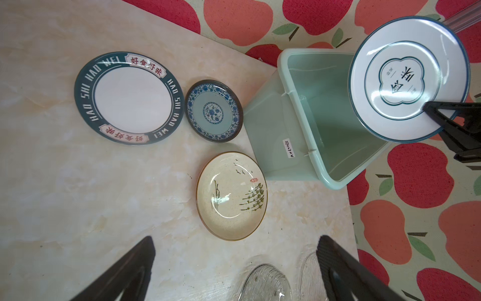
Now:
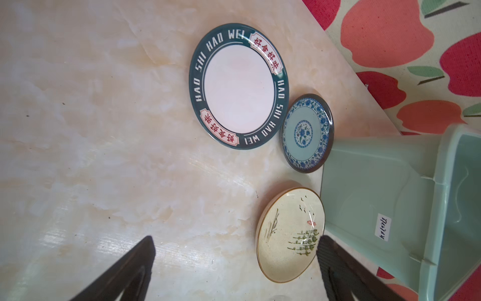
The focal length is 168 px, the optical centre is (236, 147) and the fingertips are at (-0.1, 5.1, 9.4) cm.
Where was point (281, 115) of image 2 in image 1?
[181, 105]
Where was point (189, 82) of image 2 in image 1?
[79, 109]
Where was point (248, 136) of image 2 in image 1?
[157, 131]
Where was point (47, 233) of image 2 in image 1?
out of view
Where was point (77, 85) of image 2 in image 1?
out of view
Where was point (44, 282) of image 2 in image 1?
out of view
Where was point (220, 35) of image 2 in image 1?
[96, 66]
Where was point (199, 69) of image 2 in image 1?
[86, 97]
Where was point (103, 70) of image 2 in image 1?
out of view
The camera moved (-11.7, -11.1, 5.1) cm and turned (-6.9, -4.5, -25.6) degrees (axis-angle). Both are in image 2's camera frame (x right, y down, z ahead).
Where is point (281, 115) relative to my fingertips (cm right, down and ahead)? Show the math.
Match in image 1: (181, 105)
Lens distortion: small
Without the rotation = (181, 105) rotated by (6.9, 4.5, 25.6) degrees = (221, 67)
Parallax in x = 221 − 281 = -60 px
Pixels from centre = 221 − 236 = -15 px
Depth = (focal length × move right − pixels from centre × move ahead) ÷ parallax = (168 × (-11.7) − (-15) × 5.1) ÷ (-60) = (-1965.6 − (-76.5)) ÷ (-60) = -1889.1 ÷ (-60) = 31.5 cm
Right of the camera ≈ 8.3 cm
Down from the camera ≈ -5.6 cm
From the fingertips = (right, down, depth) − fingertips = (8.3, -5.6, 31.5) − (-0.1, 5.1, 9.4) = (8.4, -10.7, 22.1) cm
Is that point where the fingertips would close? no
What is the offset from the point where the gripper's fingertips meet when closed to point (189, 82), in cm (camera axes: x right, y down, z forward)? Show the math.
Match in image 1: (79, 109)
Lens distortion: small
Without the rotation = (79, 109) rotated by (6.9, 4.5, 25.6) degrees = (129, 29)
Parallax in x = 129 − 189 = -60 px
Pixels from centre = 129 − 236 = -107 px
Depth = (focal length × move right − pixels from centre × move ahead) ÷ parallax = (168 × (-11.7) − (-107) × 5.1) ÷ (-60) = (-1965.6 − (-545.7)) ÷ (-60) = -1419.9 ÷ (-60) = 23.7 cm
Right of the camera ≈ -6.8 cm
Down from the camera ≈ -8.5 cm
From the fingertips = (right, down, depth) − fingertips = (-6.8, -8.5, 23.7) − (-0.1, 5.1, 9.4) = (-6.7, -13.6, 14.3) cm
Is that point where the fingertips would close? no
